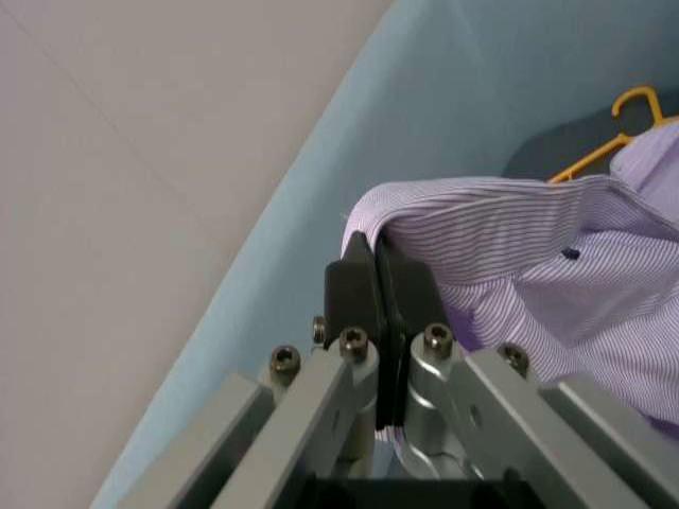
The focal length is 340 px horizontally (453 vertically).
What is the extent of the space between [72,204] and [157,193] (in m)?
0.12

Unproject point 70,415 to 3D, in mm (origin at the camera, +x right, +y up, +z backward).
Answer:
(-429, -191, -548)

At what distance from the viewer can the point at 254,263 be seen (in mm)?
564

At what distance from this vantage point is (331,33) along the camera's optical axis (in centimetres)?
75.4

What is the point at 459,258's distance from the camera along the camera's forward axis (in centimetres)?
16.4

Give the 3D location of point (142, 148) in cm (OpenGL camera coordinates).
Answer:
(-33.7, 14.1, -59.3)

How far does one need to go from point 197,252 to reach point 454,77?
59.4cm

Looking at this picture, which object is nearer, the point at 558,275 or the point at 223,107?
the point at 558,275

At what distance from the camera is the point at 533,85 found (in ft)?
2.38

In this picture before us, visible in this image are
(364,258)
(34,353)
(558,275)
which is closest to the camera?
(364,258)

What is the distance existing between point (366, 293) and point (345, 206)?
506mm

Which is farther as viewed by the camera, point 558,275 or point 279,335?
point 279,335

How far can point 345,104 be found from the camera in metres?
0.64

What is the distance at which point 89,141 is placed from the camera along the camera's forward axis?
0.55 meters

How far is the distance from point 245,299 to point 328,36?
478mm

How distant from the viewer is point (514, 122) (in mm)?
804

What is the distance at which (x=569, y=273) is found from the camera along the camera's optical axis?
17.7 cm
